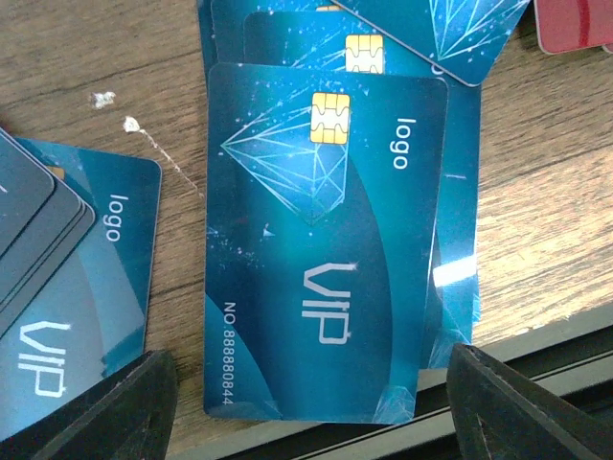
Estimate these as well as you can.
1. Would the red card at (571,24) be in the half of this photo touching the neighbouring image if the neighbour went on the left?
No.
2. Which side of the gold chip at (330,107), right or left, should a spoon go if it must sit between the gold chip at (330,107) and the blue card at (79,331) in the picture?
Left.
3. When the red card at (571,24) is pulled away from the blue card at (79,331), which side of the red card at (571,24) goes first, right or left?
Right.
